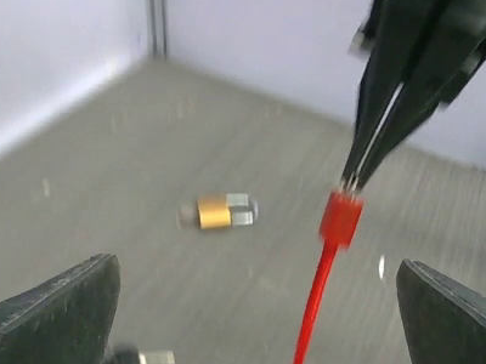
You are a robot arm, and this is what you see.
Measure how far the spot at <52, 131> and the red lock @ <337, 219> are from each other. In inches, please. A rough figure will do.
23 inches
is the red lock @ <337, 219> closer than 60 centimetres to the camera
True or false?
True
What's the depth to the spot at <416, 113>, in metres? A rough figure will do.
0.27 metres
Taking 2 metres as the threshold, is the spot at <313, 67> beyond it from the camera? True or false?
False
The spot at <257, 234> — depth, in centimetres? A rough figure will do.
61 centimetres
